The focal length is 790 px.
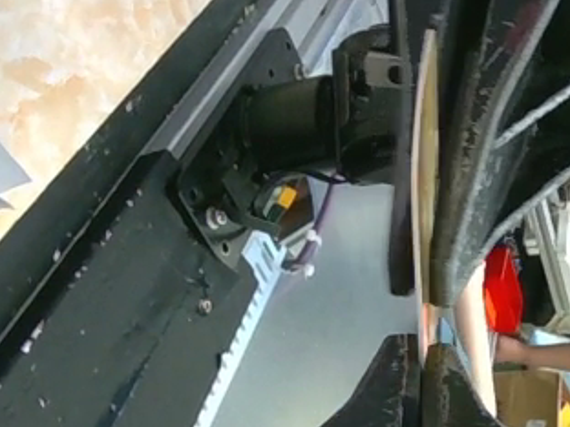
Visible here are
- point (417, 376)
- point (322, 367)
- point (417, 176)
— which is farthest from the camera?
point (322, 367)

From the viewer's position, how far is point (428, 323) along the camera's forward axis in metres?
0.152

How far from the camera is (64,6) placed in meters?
0.414

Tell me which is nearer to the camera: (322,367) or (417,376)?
(417,376)

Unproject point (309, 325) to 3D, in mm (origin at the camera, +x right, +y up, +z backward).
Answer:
(20, -83, -585)

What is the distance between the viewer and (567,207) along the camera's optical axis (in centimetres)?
146.3

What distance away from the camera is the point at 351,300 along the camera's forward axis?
65.6 cm

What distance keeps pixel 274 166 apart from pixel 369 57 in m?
0.112

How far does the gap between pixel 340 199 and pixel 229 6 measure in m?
0.181

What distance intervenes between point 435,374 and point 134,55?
0.371 meters

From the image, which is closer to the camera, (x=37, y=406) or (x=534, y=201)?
(x=534, y=201)

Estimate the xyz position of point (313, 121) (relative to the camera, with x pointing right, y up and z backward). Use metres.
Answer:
(0.019, 0.056, -0.495)

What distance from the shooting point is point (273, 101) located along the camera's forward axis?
0.514 metres

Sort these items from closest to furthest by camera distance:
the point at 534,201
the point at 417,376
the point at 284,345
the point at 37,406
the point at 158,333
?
the point at 417,376
the point at 534,201
the point at 37,406
the point at 158,333
the point at 284,345

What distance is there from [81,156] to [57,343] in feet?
0.320

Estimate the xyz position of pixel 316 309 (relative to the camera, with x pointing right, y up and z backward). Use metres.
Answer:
(0.026, -0.073, -0.600)

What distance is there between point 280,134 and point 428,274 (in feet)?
1.166

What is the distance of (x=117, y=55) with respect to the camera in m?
0.444

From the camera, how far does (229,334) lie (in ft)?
1.607

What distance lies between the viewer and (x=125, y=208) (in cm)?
42.9

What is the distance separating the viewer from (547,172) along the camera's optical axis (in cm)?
19.8

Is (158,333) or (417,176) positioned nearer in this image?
(417,176)

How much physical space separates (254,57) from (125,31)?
4.99 inches
